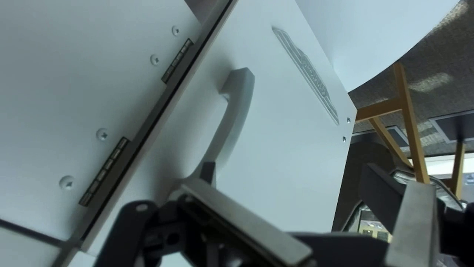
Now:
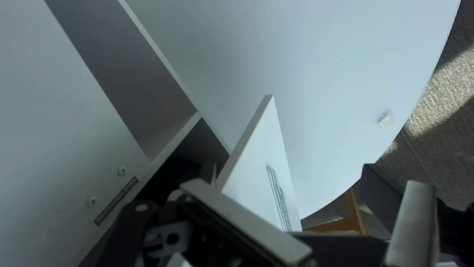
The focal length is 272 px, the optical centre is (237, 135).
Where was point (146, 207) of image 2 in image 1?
on the gripper
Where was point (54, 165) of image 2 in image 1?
[112, 21]
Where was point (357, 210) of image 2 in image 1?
[406, 89]
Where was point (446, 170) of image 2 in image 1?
out of view
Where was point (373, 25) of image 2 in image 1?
out of view
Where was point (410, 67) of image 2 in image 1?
out of view
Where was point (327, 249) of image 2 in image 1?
on the gripper
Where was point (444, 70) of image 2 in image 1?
out of view
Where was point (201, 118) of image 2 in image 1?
out of view
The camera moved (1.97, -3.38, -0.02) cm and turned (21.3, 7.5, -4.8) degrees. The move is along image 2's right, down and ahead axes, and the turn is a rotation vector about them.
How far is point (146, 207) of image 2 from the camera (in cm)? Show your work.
Same point in image 1: it moves with the camera, so can't triangulate
Depth ≈ 10.0 cm
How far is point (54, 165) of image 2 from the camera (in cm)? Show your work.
Same point in image 1: (112, 21)
Lens distortion: small
Without the rotation = (112, 21) rotated by (-21.3, -7.5, 4.8) degrees = (85, 113)
Parallax in y = 113 − 165 = -52 px
Pixels from centre = 113 − 135 = -22 px
Depth = (focal length × move down − pixels from centre × move ahead) / parallax = (272 × (-3.38) − (-22) × (-0.02)) / (-52) = (-919.36 − 0.44) / (-52) = -919.8 / (-52) = 17.7 cm
